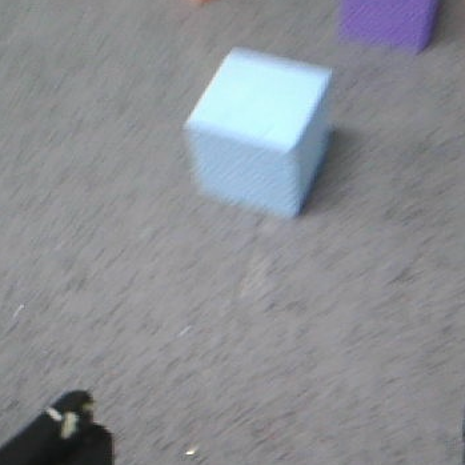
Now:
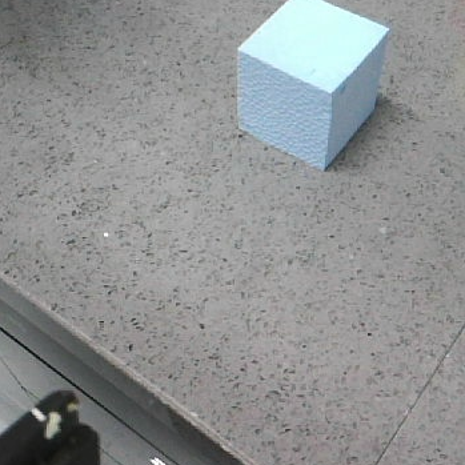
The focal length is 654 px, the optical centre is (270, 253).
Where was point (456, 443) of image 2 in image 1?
[250, 399]
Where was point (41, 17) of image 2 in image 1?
out of view
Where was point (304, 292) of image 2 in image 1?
[84, 315]
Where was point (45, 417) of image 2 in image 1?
on the gripper
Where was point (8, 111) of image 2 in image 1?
out of view
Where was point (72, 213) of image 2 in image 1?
out of view
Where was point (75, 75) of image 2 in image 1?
out of view
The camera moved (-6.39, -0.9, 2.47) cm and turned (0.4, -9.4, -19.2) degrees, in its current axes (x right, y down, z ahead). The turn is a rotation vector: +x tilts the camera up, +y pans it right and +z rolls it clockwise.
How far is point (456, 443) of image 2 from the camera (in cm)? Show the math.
Match in image 1: (250, 399)
Lens distortion: small
With the camera's turn undone = (250, 399) rotated by (-0.4, 9.4, 19.2) degrees = (308, 407)
Shift in x = 308 − 456 = -148 px
Pixels from centre = 308 − 270 = 38 px
Depth = (focal length × move right − pixels from centre × move ahead) ÷ shift = (654 × (-6.39) − 38 × 2.47) ÷ (-148) = (-4179.06 − 93.86) ÷ (-148) = -4272.92 ÷ (-148) = 28.9 cm
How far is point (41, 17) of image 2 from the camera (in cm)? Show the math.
Match in image 1: out of view, so can't triangulate
Estimated depth ≈ 44.7 cm
